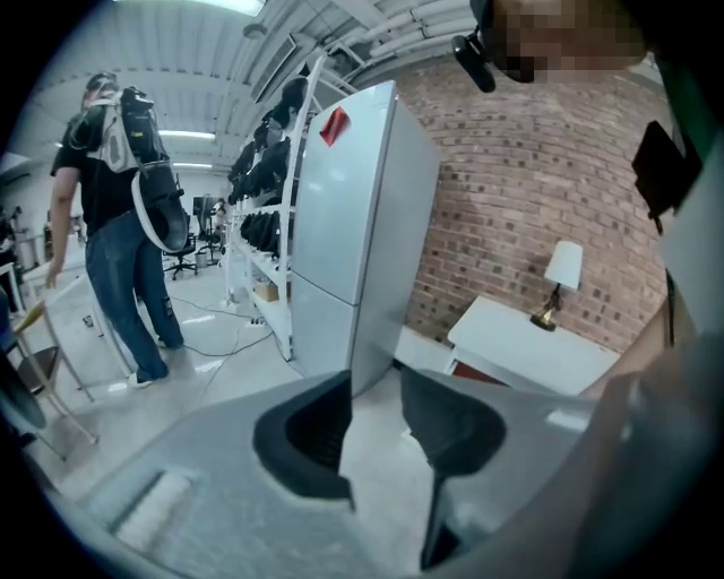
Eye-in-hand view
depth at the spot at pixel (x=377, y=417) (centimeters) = 83.4
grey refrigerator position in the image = (x=351, y=225)
